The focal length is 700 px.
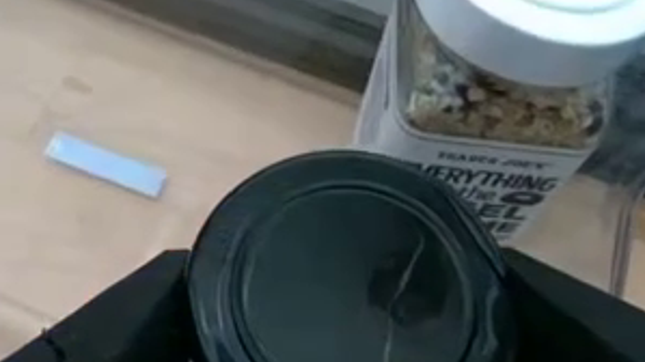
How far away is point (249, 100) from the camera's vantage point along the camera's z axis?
0.720 ft

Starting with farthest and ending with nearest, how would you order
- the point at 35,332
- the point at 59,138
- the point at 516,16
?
the point at 59,138, the point at 35,332, the point at 516,16

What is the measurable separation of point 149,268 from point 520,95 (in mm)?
71

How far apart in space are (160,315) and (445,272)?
35 millimetres

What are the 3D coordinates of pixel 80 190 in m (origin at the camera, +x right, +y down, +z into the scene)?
(-0.071, 0.003, 0.198)

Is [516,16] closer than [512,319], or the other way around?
[512,319]

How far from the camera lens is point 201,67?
0.222 metres

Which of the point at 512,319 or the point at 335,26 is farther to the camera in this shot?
the point at 335,26

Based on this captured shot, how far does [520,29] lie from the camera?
0.367ft

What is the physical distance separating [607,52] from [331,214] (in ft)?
0.186

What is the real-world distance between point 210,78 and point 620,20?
13.6 cm

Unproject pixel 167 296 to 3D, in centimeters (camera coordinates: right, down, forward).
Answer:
(-1.9, 1.4, 8.5)

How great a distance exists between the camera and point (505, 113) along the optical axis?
5.06 inches

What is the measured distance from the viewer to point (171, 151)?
0.679 ft

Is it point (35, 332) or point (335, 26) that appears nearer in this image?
point (35, 332)

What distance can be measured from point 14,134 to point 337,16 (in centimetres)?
10.9

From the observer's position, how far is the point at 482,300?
0.087m

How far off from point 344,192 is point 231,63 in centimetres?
14.2

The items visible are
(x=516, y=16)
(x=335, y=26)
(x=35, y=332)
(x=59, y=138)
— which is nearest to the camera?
(x=516, y=16)

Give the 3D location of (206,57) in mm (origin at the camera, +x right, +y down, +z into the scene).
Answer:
(-38, -40, 224)

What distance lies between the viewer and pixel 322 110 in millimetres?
223

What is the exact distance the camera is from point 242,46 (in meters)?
0.228

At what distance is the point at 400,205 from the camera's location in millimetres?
92
